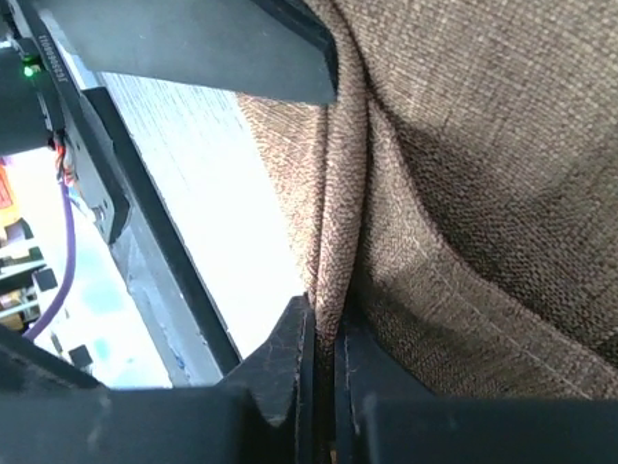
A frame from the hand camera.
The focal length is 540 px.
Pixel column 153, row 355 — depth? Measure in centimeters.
42.0
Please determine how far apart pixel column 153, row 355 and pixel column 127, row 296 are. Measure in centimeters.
5.0
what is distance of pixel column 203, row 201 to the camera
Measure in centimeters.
22.4
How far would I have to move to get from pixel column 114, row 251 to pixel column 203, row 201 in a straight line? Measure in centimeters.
18.4
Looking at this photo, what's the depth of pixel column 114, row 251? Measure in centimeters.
38.2
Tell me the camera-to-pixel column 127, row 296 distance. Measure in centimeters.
42.6
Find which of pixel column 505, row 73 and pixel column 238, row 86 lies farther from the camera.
pixel column 238, row 86
